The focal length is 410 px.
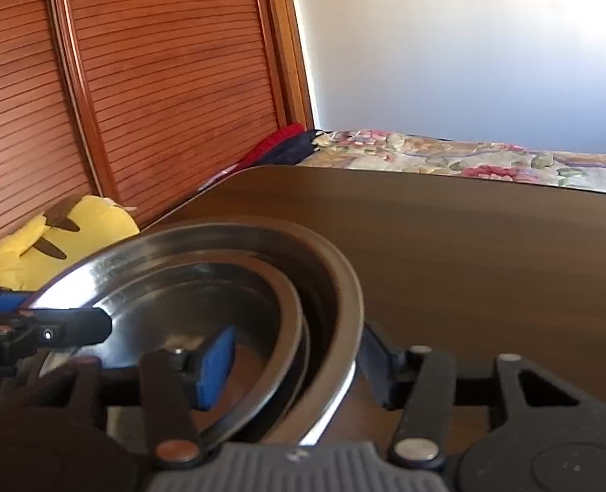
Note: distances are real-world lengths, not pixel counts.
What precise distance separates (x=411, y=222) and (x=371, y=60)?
6.238 ft

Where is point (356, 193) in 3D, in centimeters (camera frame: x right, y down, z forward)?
(5.4, -5.3, 40.6)

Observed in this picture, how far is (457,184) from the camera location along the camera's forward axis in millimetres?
381

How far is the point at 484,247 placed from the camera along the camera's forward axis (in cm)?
28.6

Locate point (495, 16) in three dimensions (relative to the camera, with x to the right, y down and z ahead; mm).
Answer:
(895, -1055, 1504)

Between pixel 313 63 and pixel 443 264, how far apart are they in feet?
7.003

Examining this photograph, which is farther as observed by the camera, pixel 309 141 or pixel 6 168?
pixel 309 141

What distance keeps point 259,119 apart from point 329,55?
108.6 centimetres

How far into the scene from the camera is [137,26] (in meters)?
0.819

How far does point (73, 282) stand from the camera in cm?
16.7

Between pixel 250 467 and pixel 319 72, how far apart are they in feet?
7.663

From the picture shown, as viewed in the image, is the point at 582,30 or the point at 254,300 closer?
the point at 254,300

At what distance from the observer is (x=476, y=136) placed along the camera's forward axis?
1.859 meters

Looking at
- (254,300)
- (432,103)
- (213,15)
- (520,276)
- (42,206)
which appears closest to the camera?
(254,300)

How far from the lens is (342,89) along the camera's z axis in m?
2.134

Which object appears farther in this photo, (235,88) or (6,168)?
(235,88)

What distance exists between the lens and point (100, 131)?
2.670ft

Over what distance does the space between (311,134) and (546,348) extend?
1.255 metres

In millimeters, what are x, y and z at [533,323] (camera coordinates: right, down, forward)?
(136, 47, 209)

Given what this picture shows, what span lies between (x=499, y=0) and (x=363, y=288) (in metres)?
1.861

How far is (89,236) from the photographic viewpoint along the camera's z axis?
0.670 meters

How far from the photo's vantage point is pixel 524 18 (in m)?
1.434

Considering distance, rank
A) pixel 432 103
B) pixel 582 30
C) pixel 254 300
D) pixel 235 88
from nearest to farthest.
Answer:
pixel 254 300, pixel 235 88, pixel 582 30, pixel 432 103
